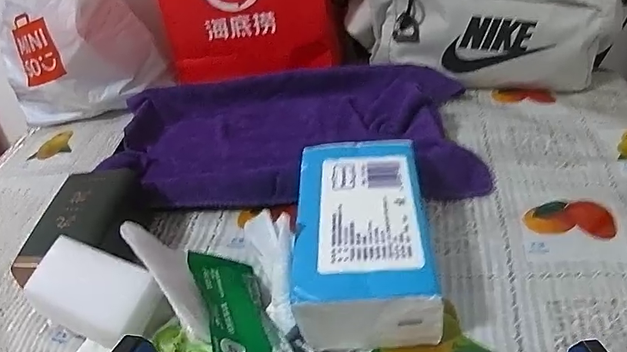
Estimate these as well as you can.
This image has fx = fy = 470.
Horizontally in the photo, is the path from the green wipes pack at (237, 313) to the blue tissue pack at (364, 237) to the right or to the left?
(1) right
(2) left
(1) right
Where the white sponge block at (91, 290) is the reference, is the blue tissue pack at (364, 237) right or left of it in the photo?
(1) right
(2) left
(1) right
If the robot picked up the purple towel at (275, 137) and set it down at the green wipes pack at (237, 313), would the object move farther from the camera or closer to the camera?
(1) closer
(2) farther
(1) closer
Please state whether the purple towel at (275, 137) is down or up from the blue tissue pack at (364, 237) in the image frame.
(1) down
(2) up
(2) up
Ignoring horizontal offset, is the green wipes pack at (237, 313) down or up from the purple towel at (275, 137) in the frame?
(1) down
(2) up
(1) down
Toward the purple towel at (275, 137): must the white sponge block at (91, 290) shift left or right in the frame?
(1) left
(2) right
(2) right
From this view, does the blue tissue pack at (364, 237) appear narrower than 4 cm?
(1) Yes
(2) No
(2) No
